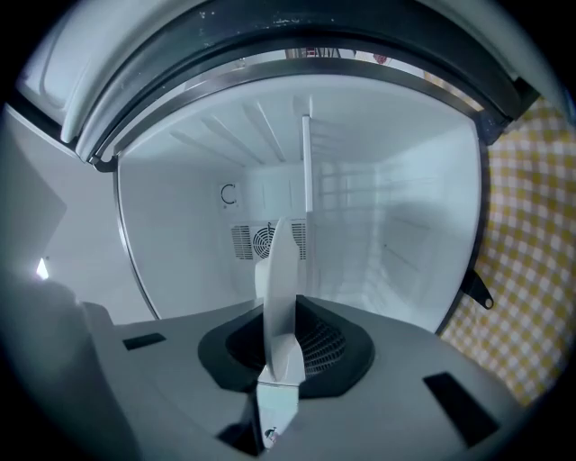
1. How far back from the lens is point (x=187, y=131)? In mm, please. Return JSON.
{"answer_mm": 98}
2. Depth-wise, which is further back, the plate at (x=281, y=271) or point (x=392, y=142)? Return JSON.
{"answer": "point (x=392, y=142)"}
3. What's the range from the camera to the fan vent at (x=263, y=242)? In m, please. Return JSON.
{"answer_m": 0.312}
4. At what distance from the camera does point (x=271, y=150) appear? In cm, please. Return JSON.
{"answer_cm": 18.4}
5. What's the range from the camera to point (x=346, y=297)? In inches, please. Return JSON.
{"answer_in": 12.8}
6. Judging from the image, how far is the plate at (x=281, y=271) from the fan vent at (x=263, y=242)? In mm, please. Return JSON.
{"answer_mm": 222}
